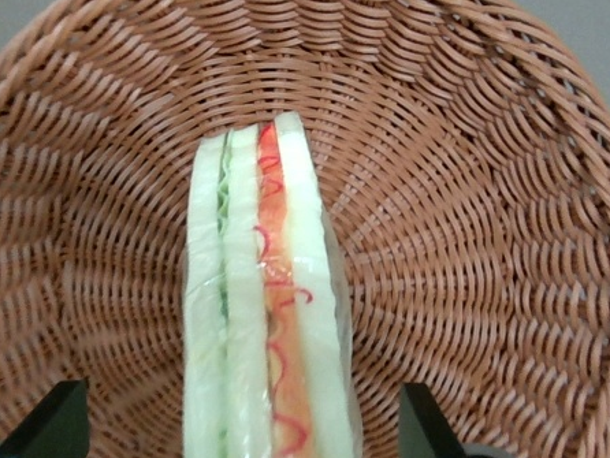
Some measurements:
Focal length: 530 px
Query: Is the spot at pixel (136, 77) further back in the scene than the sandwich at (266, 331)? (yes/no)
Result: yes
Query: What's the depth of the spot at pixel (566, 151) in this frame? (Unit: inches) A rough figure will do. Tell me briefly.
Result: Looking through the camera, the spot at pixel (566, 151) is about 8 in away.
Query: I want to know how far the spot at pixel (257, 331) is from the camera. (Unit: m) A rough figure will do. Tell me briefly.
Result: The range from the camera to the spot at pixel (257, 331) is 0.16 m.
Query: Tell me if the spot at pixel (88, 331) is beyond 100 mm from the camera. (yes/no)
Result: yes
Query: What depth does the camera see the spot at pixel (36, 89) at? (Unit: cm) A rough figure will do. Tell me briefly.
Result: The spot at pixel (36, 89) is at a depth of 21 cm.
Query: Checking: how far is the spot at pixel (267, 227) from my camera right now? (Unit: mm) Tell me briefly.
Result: The z-distance from the camera to the spot at pixel (267, 227) is 181 mm.
